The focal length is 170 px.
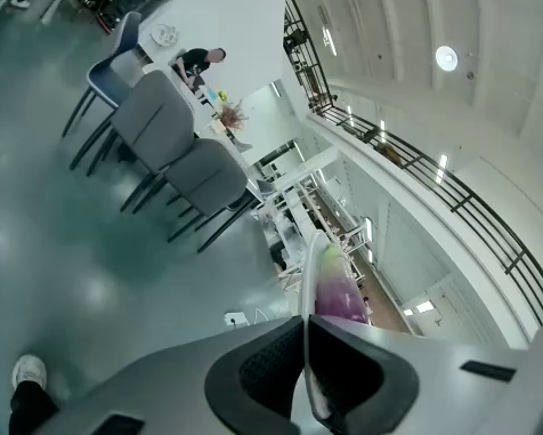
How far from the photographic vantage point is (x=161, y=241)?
1.248m

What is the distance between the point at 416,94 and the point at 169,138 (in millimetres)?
6349

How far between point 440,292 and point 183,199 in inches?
194.41

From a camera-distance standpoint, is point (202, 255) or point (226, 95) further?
point (226, 95)

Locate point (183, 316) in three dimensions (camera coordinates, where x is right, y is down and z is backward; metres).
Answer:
(-0.606, 0.635, -1.003)

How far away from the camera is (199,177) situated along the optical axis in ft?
3.188

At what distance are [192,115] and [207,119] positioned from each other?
0.621 meters

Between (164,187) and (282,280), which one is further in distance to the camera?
(282,280)

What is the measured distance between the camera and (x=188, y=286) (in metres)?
1.224

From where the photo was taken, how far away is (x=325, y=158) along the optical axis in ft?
12.719

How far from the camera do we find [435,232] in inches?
72.27

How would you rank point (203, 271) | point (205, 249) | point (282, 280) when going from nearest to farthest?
point (203, 271)
point (205, 249)
point (282, 280)

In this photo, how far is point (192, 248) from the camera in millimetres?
1516

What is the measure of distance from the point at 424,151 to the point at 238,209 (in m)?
7.075

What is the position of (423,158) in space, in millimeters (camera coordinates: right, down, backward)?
(3063, -1322, -2652)

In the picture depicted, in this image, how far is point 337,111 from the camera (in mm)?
5503

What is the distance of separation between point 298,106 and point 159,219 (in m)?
5.672

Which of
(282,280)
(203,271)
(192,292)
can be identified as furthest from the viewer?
(282,280)

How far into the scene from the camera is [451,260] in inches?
61.46

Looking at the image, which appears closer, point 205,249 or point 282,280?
point 205,249

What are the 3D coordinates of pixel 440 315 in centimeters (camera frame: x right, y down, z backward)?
(358.0, 210.4, -226.2)

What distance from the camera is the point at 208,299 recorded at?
129.2 cm

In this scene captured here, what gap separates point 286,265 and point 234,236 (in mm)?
1421
